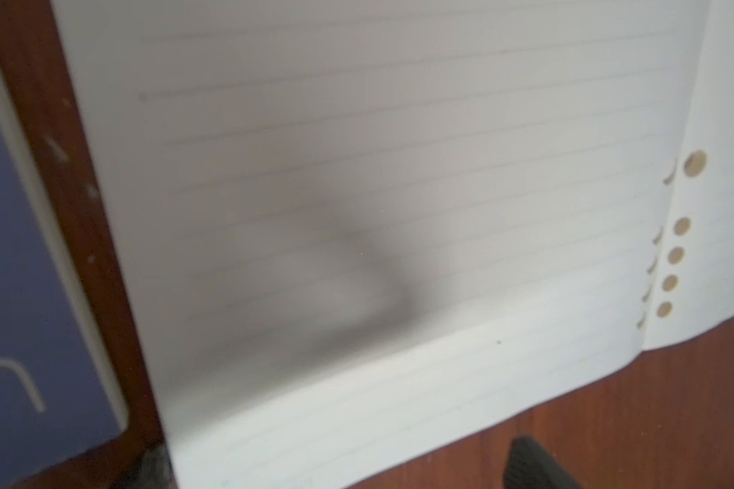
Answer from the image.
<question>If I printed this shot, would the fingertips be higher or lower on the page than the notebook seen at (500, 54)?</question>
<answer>Lower.</answer>
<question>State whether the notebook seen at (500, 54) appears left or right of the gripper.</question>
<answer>Right.</answer>
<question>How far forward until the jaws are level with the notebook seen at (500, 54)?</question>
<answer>1.5 inches.</answer>
